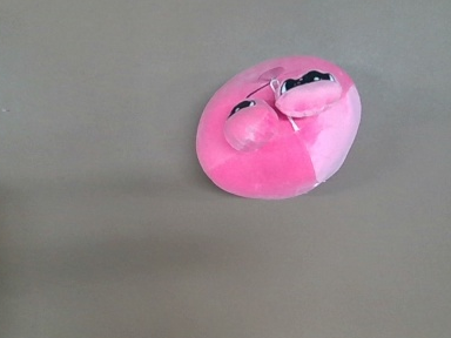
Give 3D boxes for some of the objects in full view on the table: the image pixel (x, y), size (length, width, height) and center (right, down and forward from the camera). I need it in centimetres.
pink plush toy: [281, 127]; [16.5, 14.1, 19.4]; [5.3, -4.2, 48.3] cm

